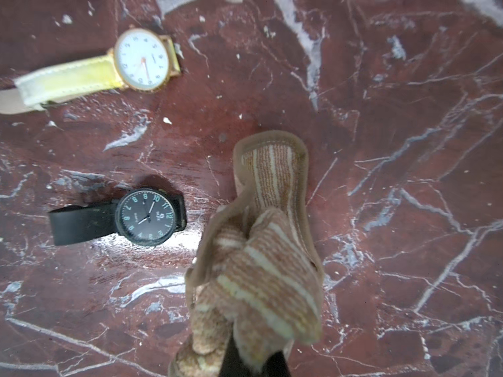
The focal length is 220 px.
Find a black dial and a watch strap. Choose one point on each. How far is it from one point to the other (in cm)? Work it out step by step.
Black dial: at (145, 212), depth ≈ 15.7 cm
Watch strap: at (79, 223), depth ≈ 14.2 cm
Gap across the image ≈ 3.6 cm
Depth gap = 15.7 − 14.2 = 1.5 cm
Straight-line distance = √(gap across the image² + depth gap²) = √(3.6² + 1.5²) = 3.9 cm
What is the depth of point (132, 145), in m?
0.154
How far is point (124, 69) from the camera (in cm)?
13.0
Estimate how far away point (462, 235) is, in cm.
18.0
